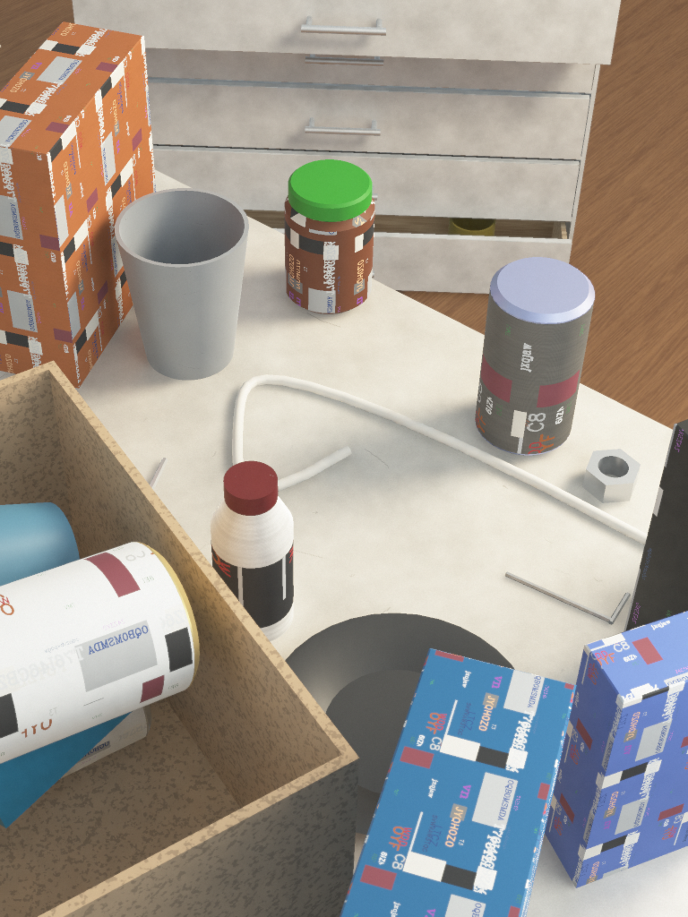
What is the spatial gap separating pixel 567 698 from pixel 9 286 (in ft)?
1.805

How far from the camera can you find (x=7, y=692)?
63.3 cm

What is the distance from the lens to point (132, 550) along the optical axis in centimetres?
69.2

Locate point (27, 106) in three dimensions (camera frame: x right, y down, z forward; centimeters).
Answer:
(-20.1, -22.4, 95.0)

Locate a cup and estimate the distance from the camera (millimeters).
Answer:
(184, 295), 989 millimeters

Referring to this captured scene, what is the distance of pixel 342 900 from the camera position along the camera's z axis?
70.9 cm

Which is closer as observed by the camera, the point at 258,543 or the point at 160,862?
the point at 160,862

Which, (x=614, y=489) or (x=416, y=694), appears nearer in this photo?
(x=416, y=694)

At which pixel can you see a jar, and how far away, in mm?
[329, 236], 1054 mm

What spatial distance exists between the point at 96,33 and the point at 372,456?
1.125 feet

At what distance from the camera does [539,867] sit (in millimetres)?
787

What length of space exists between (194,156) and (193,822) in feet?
5.740

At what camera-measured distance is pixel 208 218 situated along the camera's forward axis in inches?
40.95

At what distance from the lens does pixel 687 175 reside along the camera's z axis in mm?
2801

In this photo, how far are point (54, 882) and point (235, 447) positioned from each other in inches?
12.96

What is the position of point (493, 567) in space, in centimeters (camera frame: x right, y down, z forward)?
(9.3, 6.8, 93.6)

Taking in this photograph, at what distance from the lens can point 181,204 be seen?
103.6 centimetres

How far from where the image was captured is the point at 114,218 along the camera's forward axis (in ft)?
3.406

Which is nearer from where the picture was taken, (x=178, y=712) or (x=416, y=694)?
(x=416, y=694)
